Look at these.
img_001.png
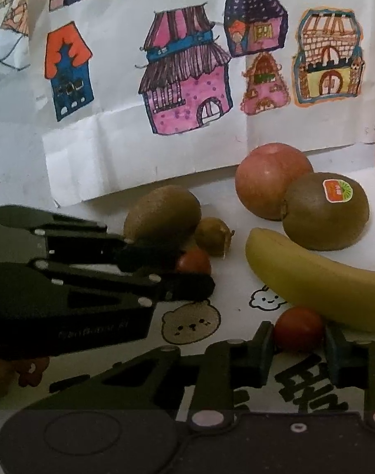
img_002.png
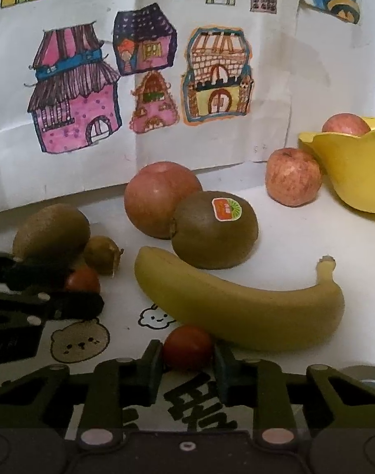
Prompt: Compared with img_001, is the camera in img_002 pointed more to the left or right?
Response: Right

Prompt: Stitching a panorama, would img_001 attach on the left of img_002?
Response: Yes

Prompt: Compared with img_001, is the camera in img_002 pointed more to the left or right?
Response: Right

